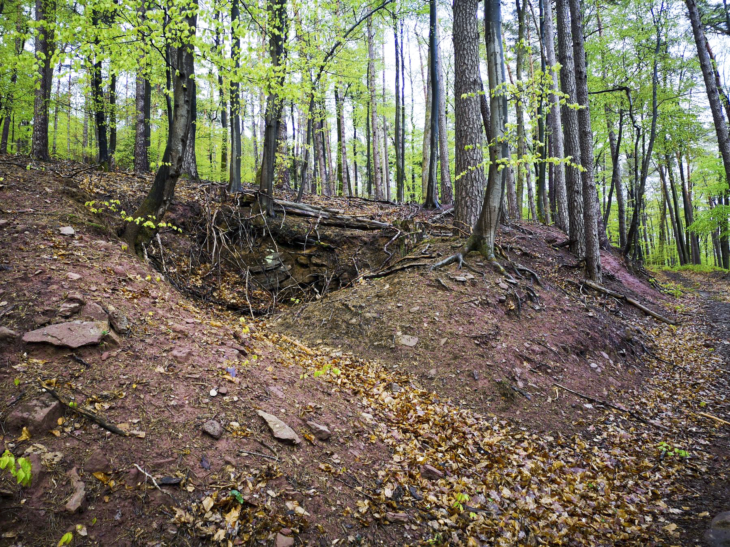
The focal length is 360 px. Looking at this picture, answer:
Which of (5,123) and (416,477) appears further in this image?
(5,123)

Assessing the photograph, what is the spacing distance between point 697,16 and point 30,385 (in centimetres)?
1610

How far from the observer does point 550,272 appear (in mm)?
9578

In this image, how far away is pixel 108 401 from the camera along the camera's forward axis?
2.95m

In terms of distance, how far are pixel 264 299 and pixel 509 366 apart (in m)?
5.23

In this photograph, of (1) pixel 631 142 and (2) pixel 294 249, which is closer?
(2) pixel 294 249

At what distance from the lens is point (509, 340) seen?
5.72 meters

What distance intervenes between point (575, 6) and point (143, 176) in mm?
12559

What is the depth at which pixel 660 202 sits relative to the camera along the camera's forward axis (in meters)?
33.9

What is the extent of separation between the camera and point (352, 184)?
40.6m

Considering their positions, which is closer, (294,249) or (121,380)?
(121,380)

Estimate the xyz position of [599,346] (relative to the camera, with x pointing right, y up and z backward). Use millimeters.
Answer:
(4174, -1302, -6359)

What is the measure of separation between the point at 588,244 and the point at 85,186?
1213 cm

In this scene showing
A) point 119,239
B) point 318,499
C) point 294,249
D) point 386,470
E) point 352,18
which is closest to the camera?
point 318,499

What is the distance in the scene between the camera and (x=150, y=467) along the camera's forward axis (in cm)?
262

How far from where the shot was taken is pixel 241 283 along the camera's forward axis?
26.6ft

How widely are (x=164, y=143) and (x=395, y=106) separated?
1251 cm

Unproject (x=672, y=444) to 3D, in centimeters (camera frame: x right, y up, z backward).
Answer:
(378, -210, -439)

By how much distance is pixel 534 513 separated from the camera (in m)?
3.29

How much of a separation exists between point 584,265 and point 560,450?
7.72 m

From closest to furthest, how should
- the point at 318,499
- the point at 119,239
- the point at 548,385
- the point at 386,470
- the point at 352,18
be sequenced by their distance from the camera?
1. the point at 318,499
2. the point at 386,470
3. the point at 548,385
4. the point at 119,239
5. the point at 352,18

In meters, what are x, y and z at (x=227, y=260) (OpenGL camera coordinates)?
(-3.22, 0.30, -8.36)

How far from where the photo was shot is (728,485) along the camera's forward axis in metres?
3.56
